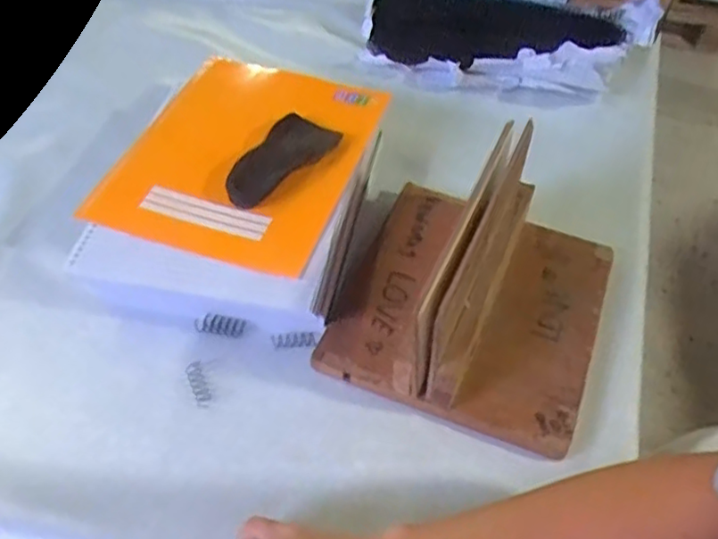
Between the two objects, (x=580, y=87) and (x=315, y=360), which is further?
(x=580, y=87)

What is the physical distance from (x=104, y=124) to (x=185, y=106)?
15.0 cm

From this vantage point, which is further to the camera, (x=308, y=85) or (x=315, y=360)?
(x=308, y=85)

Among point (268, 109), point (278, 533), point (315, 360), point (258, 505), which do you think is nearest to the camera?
point (278, 533)

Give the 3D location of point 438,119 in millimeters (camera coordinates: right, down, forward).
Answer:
(86, -163, 691)

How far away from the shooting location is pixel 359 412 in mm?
481

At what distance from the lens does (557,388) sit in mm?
475

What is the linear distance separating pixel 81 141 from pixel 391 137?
12.73 inches

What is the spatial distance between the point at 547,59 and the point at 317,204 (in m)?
0.321

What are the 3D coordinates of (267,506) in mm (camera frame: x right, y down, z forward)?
(-63, 163, 439)

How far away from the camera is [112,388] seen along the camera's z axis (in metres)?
0.488

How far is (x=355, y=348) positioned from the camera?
494 millimetres

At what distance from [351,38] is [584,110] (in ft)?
0.932

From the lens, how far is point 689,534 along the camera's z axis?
0.308 meters

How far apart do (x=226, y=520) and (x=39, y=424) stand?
0.160m

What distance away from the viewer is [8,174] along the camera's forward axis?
632 millimetres

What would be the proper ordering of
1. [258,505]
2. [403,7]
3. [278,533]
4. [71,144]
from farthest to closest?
[403,7]
[71,144]
[258,505]
[278,533]

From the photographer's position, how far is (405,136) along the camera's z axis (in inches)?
26.27

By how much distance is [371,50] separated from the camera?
0.723 meters

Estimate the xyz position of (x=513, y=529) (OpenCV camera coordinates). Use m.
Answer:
(0.083, 0.141, 0.344)

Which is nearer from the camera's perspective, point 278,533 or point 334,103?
point 278,533

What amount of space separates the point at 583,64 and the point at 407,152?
21.1 centimetres

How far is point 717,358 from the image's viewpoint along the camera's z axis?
4.619ft
